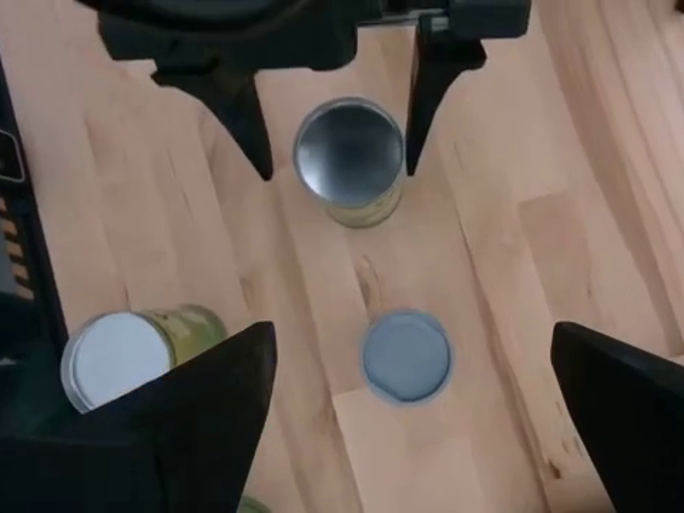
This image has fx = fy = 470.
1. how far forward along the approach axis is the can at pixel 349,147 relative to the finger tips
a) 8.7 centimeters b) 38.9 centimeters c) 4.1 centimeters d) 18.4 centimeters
d
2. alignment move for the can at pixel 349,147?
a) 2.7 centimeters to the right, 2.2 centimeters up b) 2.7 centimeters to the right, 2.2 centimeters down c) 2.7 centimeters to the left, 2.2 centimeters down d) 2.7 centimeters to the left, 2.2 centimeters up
d
